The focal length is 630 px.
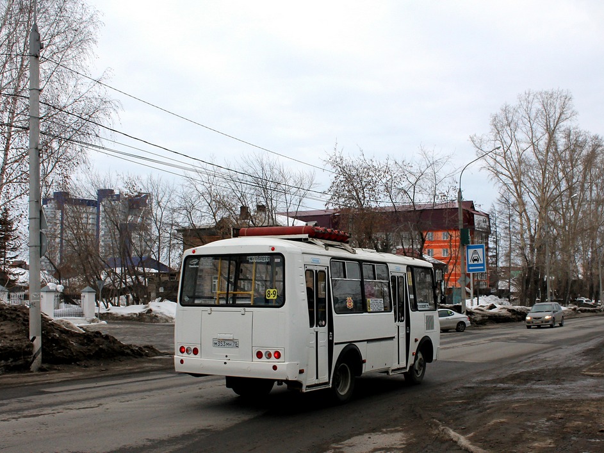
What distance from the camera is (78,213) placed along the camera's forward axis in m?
48.9

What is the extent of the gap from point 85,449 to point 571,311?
224 ft

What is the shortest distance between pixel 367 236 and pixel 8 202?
844 inches

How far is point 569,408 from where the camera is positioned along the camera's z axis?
31.5 ft

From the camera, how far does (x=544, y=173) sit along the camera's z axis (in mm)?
60471

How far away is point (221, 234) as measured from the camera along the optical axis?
43776 mm

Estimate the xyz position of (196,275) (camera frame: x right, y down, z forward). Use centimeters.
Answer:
(-166, 78, 1002)

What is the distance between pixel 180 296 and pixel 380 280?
3735mm

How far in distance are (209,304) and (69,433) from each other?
2.73m

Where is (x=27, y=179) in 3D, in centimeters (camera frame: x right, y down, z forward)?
(-1082, -187, 2528)

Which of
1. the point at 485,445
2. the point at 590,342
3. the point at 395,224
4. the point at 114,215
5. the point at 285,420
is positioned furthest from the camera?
the point at 114,215

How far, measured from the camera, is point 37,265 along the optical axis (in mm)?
14868

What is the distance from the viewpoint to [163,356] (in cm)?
1903

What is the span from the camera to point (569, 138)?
202 feet

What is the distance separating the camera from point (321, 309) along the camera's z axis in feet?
32.2

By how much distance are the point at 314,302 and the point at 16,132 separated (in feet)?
62.9

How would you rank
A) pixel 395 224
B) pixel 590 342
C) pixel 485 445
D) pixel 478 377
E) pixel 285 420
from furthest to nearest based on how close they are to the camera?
1. pixel 395 224
2. pixel 590 342
3. pixel 478 377
4. pixel 285 420
5. pixel 485 445

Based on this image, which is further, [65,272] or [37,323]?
[65,272]

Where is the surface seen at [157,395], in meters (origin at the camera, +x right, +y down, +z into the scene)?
(-2.58, 3.01, 11.42)

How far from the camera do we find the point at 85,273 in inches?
1926

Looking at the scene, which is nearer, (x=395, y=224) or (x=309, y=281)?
(x=309, y=281)

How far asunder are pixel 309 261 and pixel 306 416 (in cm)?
230

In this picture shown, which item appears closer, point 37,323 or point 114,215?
point 37,323
